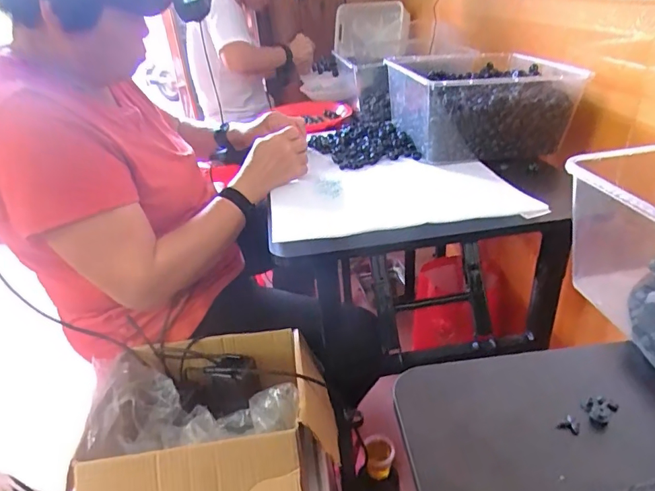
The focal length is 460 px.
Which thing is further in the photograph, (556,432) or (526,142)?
(526,142)

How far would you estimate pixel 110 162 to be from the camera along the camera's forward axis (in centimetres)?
66.3

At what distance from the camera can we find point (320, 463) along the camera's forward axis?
59.5 cm

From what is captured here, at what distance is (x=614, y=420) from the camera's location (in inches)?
14.30

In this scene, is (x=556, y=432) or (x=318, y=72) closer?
(x=556, y=432)

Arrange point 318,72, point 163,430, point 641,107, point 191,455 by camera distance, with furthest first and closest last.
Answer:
point 318,72, point 641,107, point 163,430, point 191,455

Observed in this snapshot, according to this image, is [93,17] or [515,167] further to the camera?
[515,167]

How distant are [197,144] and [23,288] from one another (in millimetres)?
1815

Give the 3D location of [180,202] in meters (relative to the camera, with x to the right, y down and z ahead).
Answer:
(-0.245, -0.072, 0.767)

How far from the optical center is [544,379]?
0.39 metres

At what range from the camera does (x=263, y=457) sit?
0.55m

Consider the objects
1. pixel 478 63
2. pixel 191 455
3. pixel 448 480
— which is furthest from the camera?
pixel 478 63

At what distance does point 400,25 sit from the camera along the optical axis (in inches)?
80.78

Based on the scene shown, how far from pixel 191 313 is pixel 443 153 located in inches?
20.86

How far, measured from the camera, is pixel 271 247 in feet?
2.00

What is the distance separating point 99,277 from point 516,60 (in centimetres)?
96.3

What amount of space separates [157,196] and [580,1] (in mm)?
1356

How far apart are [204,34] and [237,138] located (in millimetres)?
503

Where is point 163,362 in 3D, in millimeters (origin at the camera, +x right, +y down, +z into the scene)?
(-251, 179, 705)

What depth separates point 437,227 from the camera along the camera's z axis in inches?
24.63

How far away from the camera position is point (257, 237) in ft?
2.65

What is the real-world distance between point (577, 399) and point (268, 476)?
355 mm

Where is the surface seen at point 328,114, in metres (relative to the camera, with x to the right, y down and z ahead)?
(0.002, -0.351, 1.236)
